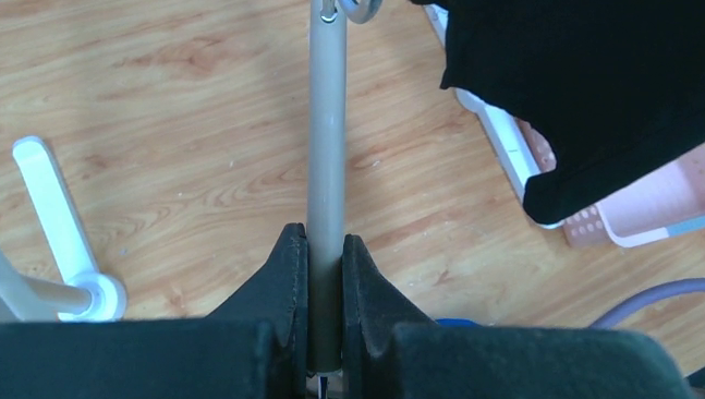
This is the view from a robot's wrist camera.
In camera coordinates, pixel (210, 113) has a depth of 53.4 cm.
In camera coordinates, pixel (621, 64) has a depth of 22.9 cm.
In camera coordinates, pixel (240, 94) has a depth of 54.6 cm.
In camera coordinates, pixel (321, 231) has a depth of 12.2 cm.
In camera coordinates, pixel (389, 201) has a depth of 53.9 cm.
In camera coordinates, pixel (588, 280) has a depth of 55.0 cm.
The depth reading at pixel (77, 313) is 41.5 cm.
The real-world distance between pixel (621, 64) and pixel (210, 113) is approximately 42.5 cm.
